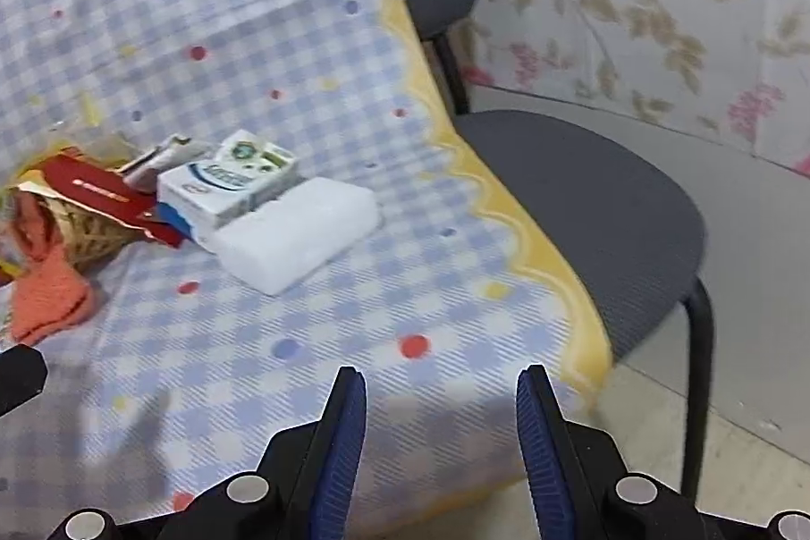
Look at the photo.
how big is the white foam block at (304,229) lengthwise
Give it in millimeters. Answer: Approximately 108 mm.
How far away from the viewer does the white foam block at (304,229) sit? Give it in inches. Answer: Approximately 13.9 in.
